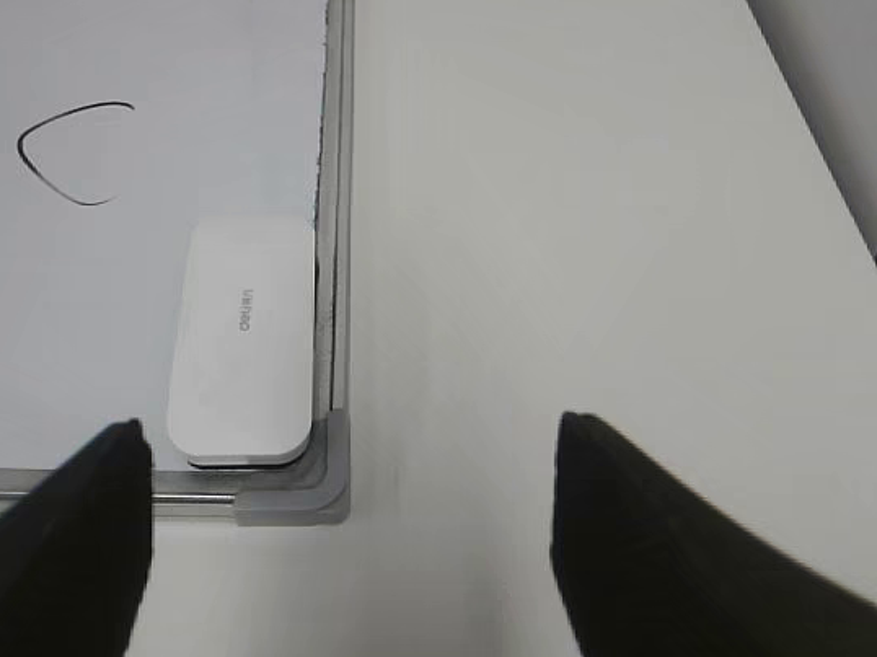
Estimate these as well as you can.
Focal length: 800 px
what's the forward distance to the eraser at (243, 341) from the fingertips along the approach axis
In cm, please.
24.0
For pointing straight at the blackboard at (294, 504), is the needed shift up or down in the camera frame?
down
Looking down from my wrist, is the eraser at (243, 341) off to my left? (Y/N)
Y
Sideways, where's the blackboard at (294, 504) compared to the fingertips in cm? Positive means right.
-2.2
How far forward must the end effector still travel before its fingertips draw even with the blackboard at (294, 504) in cm?
17.5
